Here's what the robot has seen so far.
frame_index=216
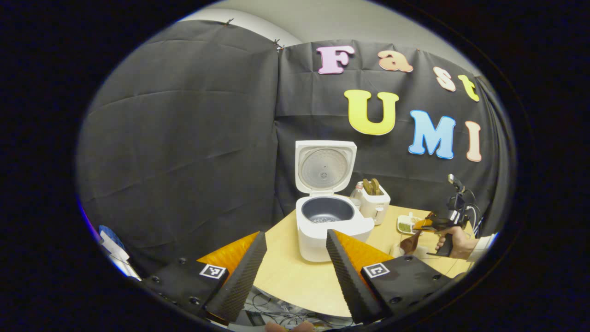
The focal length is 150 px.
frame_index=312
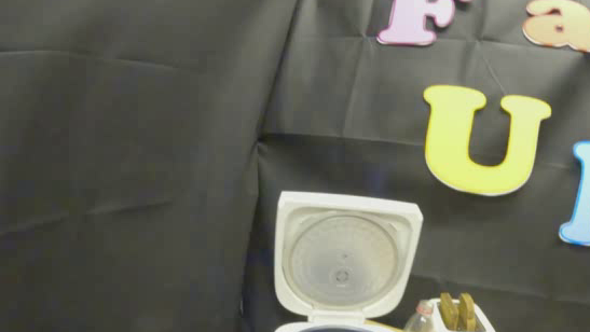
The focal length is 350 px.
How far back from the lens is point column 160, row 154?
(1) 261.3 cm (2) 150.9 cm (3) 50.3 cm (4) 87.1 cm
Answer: 4
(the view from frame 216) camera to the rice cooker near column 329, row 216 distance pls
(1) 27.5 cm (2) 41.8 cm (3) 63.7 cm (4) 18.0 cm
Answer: 3
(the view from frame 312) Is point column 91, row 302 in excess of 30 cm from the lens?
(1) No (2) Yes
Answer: 2
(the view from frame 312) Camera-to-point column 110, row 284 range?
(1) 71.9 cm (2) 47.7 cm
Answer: 1
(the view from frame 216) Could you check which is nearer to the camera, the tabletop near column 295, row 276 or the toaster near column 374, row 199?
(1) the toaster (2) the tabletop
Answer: 2
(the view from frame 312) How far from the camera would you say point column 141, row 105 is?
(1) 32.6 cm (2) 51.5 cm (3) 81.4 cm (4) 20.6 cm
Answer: 3
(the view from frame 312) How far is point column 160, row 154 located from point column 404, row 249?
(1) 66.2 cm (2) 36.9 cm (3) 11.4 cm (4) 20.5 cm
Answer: 1
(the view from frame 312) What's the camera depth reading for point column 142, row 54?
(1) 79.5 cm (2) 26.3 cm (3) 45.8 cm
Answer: 1
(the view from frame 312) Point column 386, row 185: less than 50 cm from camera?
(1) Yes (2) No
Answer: 2
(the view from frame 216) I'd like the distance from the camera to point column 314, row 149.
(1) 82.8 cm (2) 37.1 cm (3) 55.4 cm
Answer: 3
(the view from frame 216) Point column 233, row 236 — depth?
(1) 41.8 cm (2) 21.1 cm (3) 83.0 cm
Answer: 3
